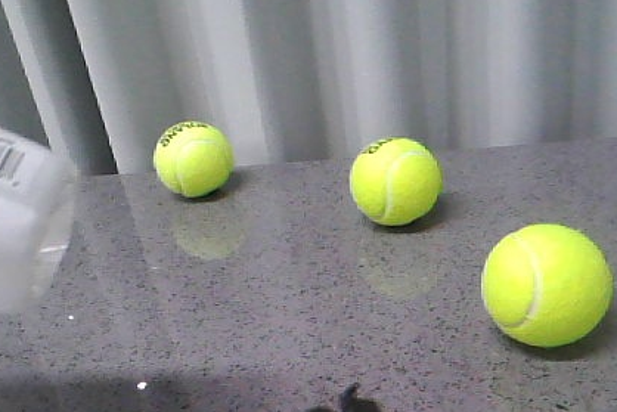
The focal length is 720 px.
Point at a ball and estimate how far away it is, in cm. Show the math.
Pixel: (545, 276)
Opposite edges: (481, 285), (611, 285)
Span in the image = 611 - 481 = 130 px
Physical span ≈ 6.5 cm
Depth = focal length * physical span / span in the image = 720 * 6.5 / 130 = 36.0 cm
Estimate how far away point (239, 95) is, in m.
0.693
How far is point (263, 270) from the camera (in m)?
0.517
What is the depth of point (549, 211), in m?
0.537
